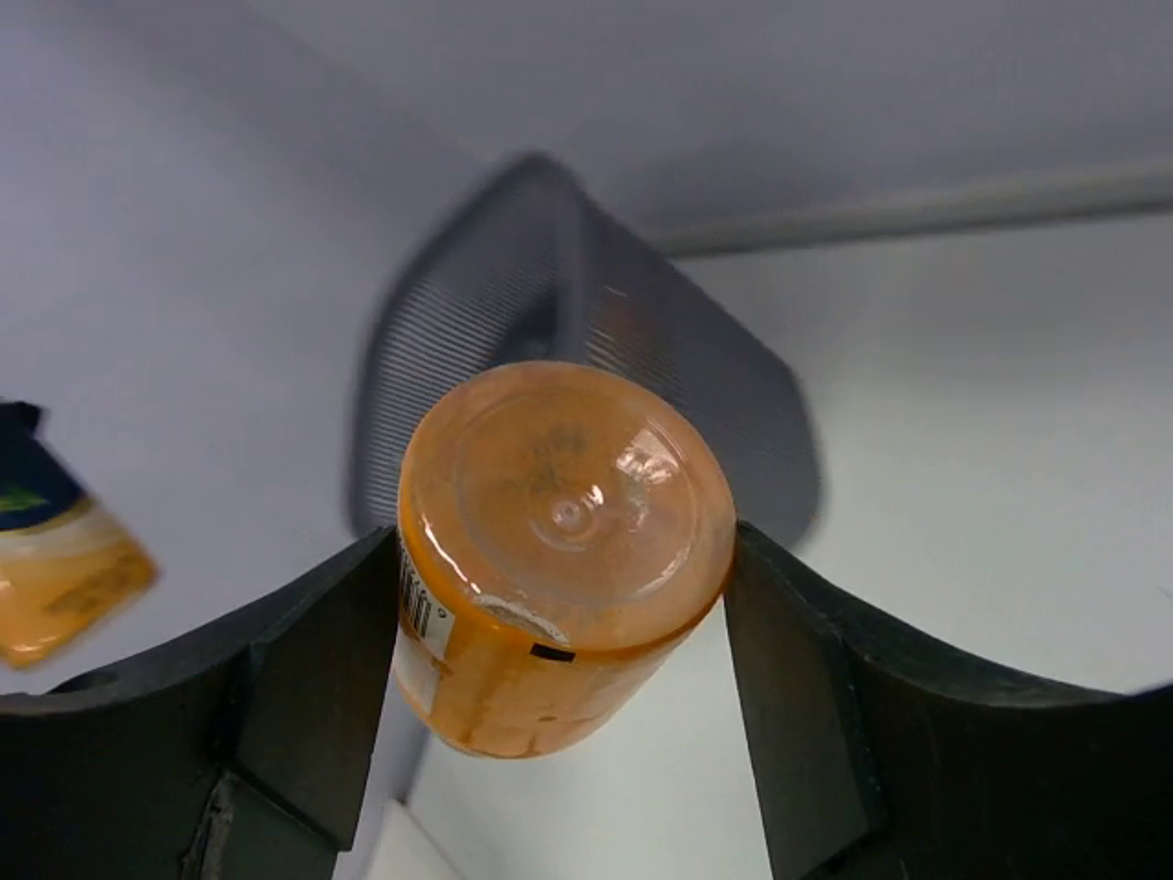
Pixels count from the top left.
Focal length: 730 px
Quick check: width of the orange juice bottle seen at (569,521)?
0.055 m
From where the camera stands, is the orange juice bottle seen at (569,521) or the dark blue label seen at (39,490) closer?
The orange juice bottle
